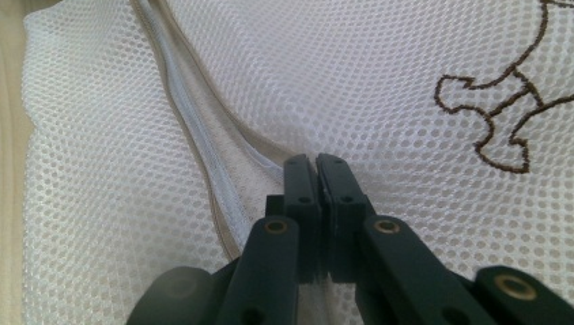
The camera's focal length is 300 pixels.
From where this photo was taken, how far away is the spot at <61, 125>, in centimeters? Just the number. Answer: 14.0
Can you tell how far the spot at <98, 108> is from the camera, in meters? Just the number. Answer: 0.144
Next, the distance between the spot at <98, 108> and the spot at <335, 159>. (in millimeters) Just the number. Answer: 123
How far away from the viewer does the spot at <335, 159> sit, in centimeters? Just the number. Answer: 9.1
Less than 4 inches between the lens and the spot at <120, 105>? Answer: no
